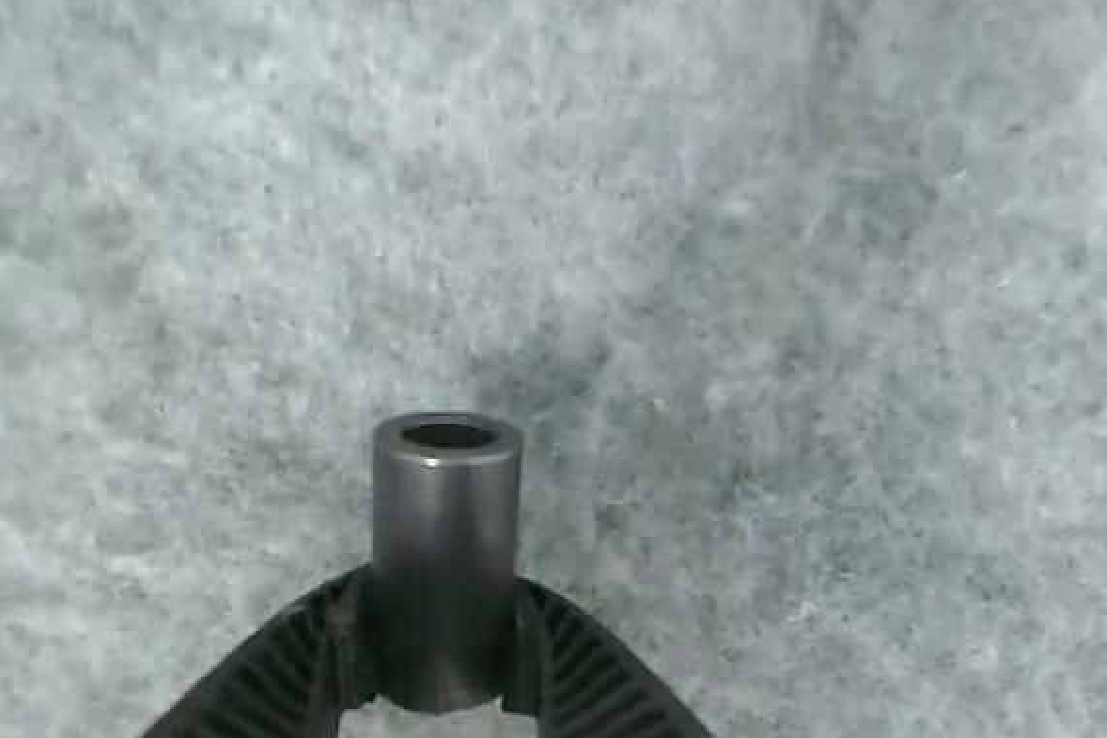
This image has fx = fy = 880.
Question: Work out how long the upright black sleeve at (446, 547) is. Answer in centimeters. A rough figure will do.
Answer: Around 4cm

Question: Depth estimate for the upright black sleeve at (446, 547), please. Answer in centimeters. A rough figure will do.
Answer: Around 11cm

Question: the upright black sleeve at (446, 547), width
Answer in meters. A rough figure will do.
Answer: Around 0.02m

